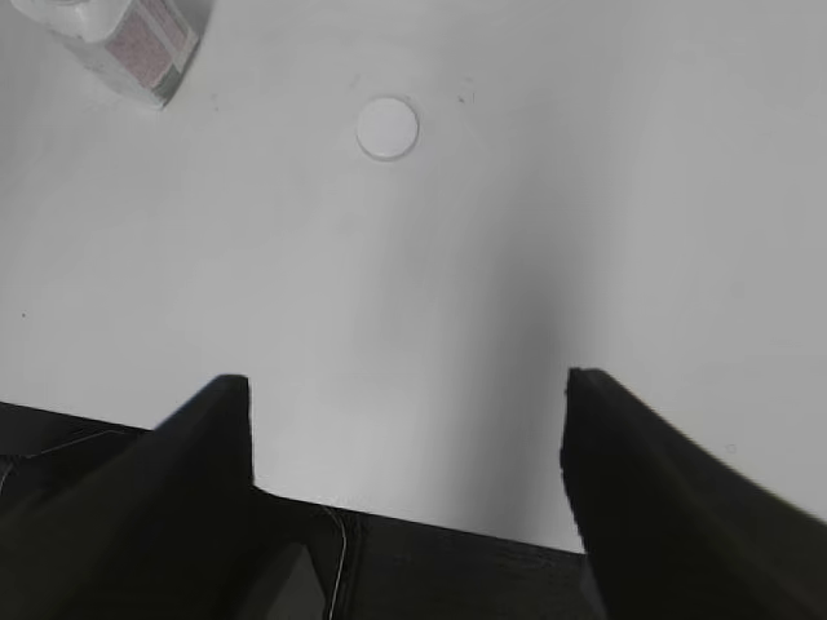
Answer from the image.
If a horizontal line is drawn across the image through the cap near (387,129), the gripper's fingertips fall below it.
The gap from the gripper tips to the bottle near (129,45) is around 30.1 cm.
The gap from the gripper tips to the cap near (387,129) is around 30.9 cm.
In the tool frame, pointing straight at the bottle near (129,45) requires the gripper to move up.
